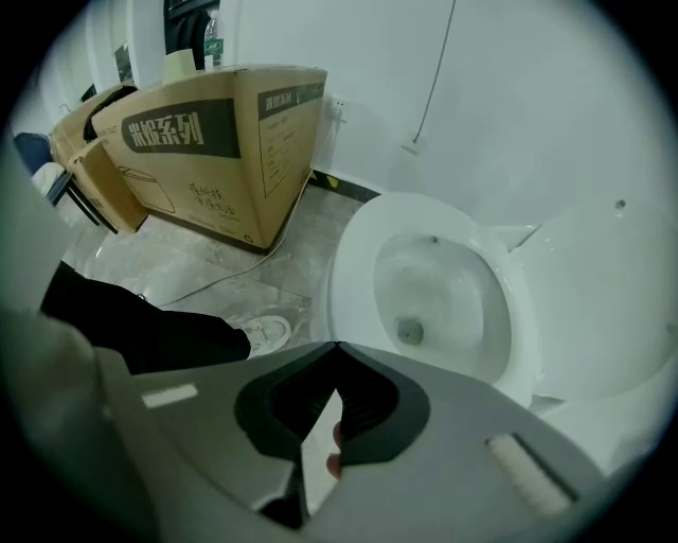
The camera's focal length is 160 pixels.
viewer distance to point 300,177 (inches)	22.7
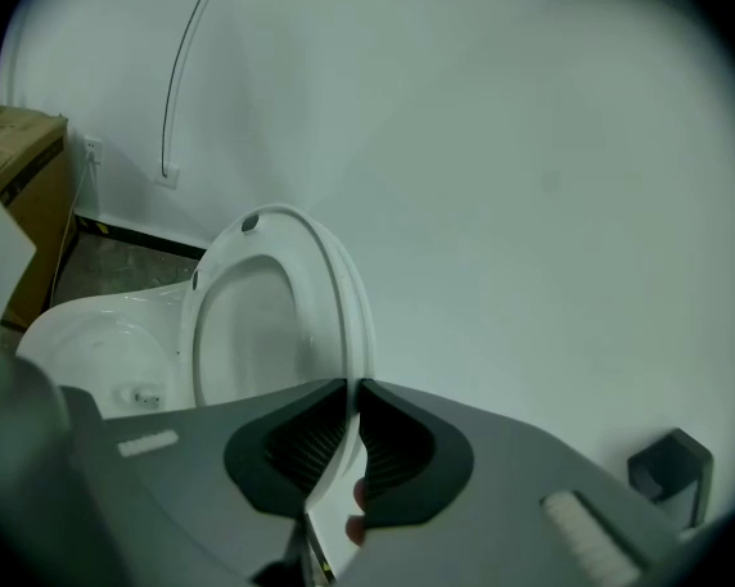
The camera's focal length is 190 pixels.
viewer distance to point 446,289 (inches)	13.4
